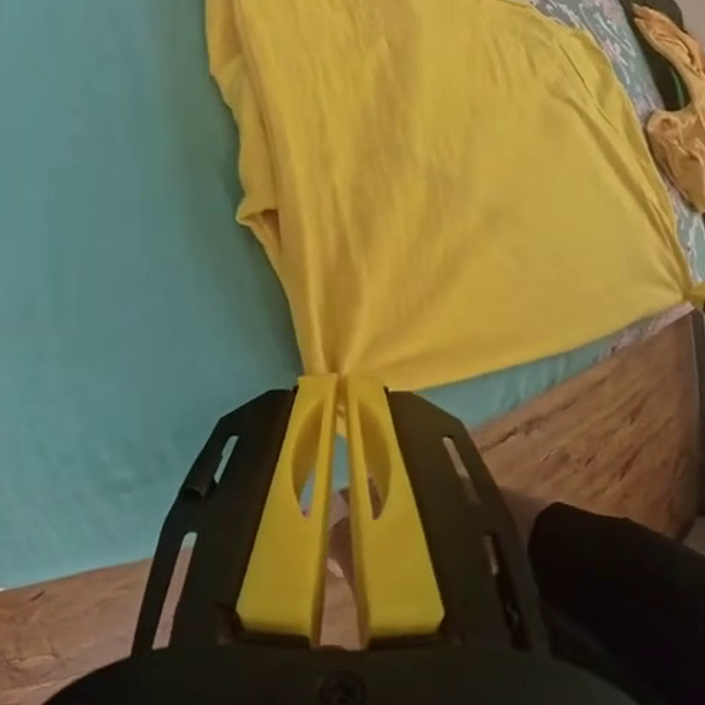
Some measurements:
> is point (93, 361) nearer to camera compared to point (517, 184)
Return a boolean.
true
> which is deeper point (603, 86) or point (584, 249)
Point (603, 86) is the farther one.
> Which one is more distant from the lens: point (13, 524) or point (469, 165)?
The farther one is point (469, 165).
> Give me the range from the camera to point (60, 425). Measure in millimetres.
That's 141 mm.
> distance point (60, 425) and point (603, 86)
Measure in millimetres.
The distance is about 583 mm.
